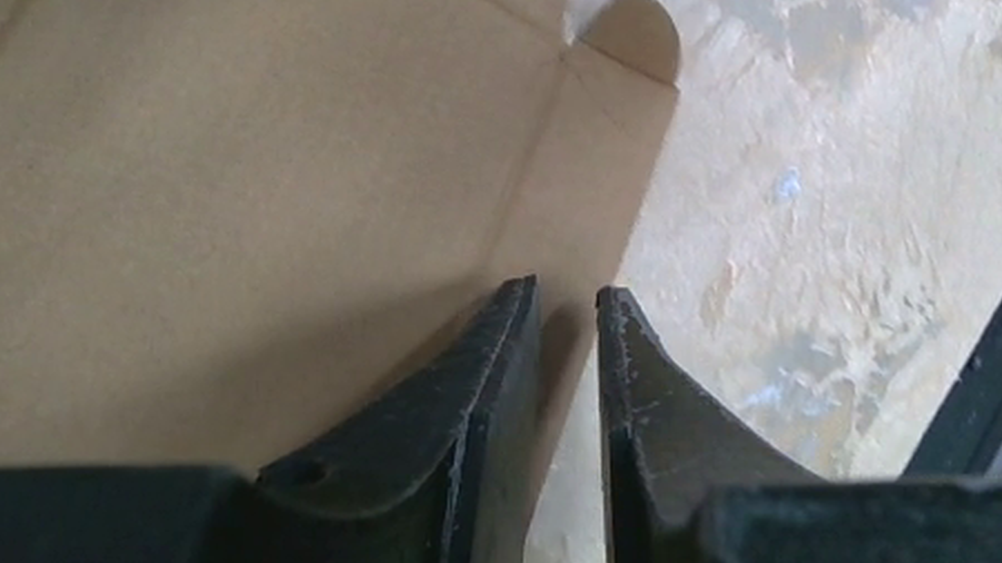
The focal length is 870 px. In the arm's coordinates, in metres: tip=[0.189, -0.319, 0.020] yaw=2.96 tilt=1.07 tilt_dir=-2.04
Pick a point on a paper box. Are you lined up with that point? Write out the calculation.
Paper box: pixel (226, 112)
Where the gripper would land if lowered straight down: (535, 303)
Offset right in the image ≈ -0.055 m
Offset up in the image ≈ 0.030 m
Image right, in the arm's axes = (cos(yaw), sin(yaw)) = (cos(2.96), sin(2.96)) = (-0.984, 0.181)
Image up, in the arm's axes = (-sin(yaw), cos(yaw)) = (-0.181, -0.984)
Move = offset right × image right + offset up × image up = -0.055 × (-0.984, 0.181) + 0.030 × (-0.181, -0.984) = (0.049, -0.039) m
Goal = tip + move = (0.189, -0.319) + (0.049, -0.039) = (0.238, -0.358) m
Distance to move = √(0.049² + (-0.039)²) = 0.063 m
Lined up (within 0.02 m)? 0.063 ≥ 0.02, so no
